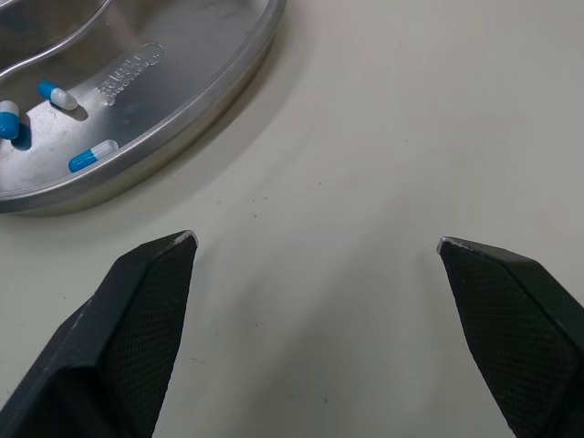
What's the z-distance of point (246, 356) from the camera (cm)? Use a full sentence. The camera sees point (246, 356) at a depth of 11 cm.
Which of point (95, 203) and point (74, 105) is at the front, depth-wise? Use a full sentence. Between point (95, 203) and point (74, 105), the lens is nearest to point (95, 203).
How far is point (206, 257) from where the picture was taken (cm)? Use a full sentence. The depth of point (206, 257) is 13 cm.
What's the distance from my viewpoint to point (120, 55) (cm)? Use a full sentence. The camera sees point (120, 55) at a depth of 17 cm.
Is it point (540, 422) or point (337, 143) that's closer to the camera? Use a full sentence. Between point (540, 422) and point (337, 143), the one closer to the camera is point (540, 422).
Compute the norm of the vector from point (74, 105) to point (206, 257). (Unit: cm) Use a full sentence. In the real scene, point (74, 105) and point (206, 257) are separated by 10 cm, point to point.
